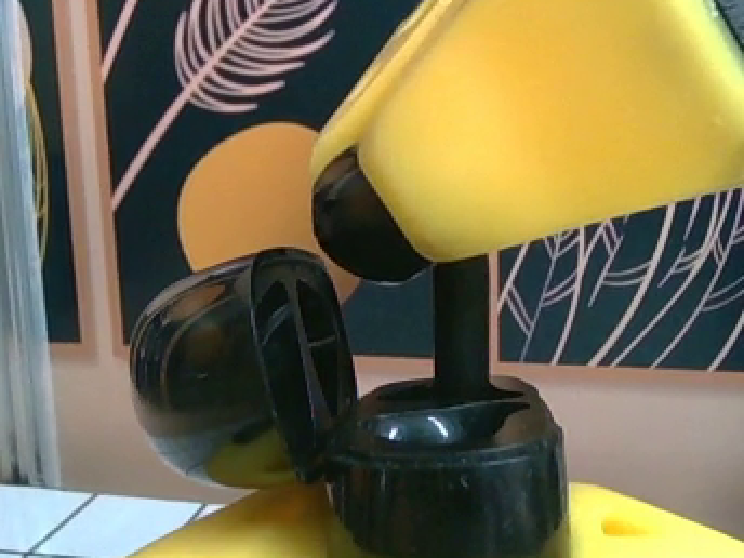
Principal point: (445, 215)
- Camera-frame coordinates of the lid (x right, y up, z backward), in cm?
= [-1.8, -1.3, -7.3]
- From the gripper camera's point of view, where exactly is the black earbud? Please answer with x, y, z in cm using the axes x right, y up, z backward.
= [-0.7, -0.1, -8.6]
